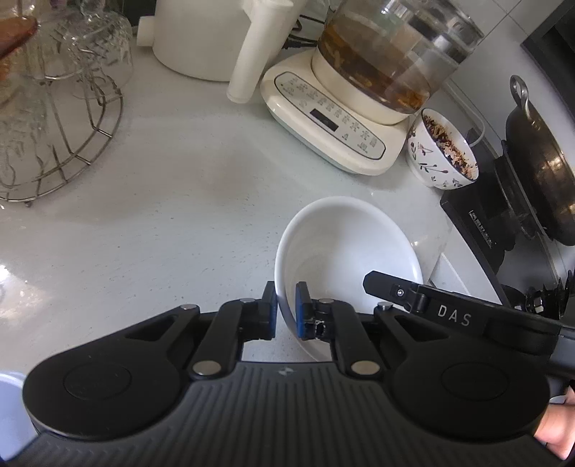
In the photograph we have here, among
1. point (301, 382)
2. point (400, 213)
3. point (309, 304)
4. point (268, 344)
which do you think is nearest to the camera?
point (301, 382)

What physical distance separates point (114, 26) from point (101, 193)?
0.14 metres

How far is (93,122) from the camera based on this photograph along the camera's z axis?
0.19 metres

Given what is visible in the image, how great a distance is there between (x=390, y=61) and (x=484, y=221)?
12.50 inches

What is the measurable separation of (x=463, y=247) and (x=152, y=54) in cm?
49.5

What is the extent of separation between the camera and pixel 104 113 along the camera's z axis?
19.4 centimetres

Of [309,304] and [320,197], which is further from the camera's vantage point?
[320,197]

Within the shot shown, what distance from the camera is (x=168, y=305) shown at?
16.5cm

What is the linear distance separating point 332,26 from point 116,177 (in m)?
0.27

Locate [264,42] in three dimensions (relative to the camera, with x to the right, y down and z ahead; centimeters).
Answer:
(-1.9, -15.1, 18.4)

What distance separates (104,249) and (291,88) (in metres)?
0.23

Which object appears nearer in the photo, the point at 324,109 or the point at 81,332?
the point at 81,332

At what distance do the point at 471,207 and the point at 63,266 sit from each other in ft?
1.70

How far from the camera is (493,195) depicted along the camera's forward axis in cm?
41.9

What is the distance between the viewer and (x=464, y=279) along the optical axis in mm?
306

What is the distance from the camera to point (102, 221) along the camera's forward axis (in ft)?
0.55

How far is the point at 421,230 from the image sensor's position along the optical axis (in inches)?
11.87

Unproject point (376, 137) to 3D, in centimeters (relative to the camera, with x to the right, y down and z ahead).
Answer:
(10.0, -10.0, 27.9)

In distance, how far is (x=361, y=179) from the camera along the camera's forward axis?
29.1cm

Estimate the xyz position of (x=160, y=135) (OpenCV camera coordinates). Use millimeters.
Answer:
(-115, -82, 215)

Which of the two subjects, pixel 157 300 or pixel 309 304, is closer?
pixel 309 304

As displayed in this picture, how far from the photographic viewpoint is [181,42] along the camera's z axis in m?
0.21

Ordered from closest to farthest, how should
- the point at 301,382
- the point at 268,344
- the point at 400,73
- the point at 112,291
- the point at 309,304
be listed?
the point at 301,382
the point at 309,304
the point at 112,291
the point at 268,344
the point at 400,73
